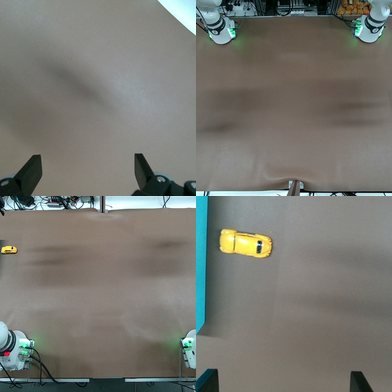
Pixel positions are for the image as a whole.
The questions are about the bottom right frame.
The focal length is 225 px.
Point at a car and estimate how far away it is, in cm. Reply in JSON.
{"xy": [246, 244], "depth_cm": 44.6}
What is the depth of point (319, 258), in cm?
47.8
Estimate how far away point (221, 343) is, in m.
0.543
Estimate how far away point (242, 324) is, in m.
0.527
